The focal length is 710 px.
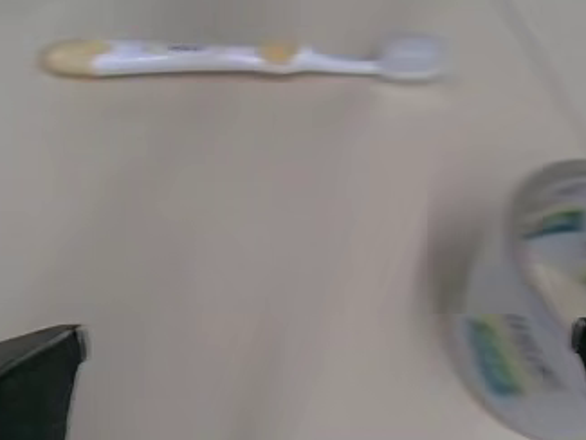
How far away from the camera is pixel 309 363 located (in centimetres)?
23.4

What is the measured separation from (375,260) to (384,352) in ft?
0.12

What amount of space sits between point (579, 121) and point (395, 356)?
163 mm

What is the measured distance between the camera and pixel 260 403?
223mm

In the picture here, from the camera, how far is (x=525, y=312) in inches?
7.97

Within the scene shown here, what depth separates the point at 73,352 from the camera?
0.10m

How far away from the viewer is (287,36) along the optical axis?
0.32 meters

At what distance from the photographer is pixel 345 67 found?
0.31 m

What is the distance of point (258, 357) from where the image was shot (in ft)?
0.76

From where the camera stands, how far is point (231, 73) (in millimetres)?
305

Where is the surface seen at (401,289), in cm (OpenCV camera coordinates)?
(3.9, 2.5, 25.7)

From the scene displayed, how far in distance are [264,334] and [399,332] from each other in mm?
48

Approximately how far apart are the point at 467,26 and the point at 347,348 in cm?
19.0

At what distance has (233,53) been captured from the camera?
0.977ft

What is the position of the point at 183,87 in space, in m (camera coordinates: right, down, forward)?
(-0.045, -0.054, 0.297)

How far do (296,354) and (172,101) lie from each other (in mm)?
119

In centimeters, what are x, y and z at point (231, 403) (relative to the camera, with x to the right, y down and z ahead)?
(-1.9, 5.7, 22.0)
